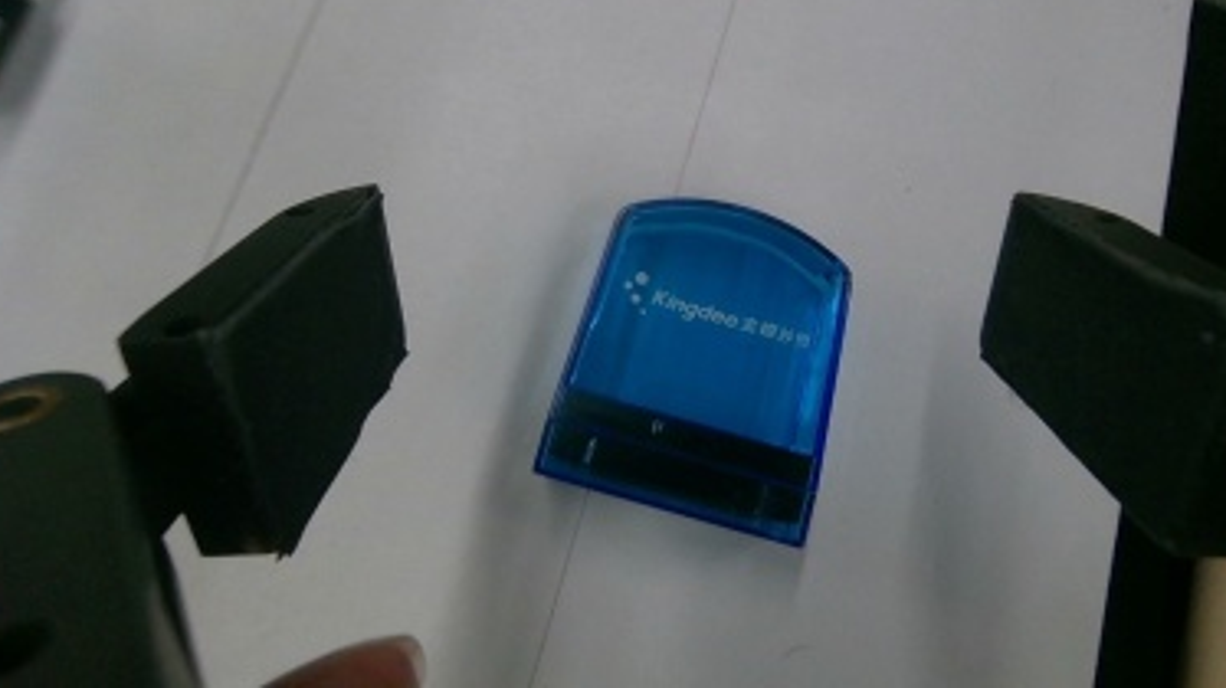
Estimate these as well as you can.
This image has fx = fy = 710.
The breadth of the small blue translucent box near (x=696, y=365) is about 4.8 centimeters.
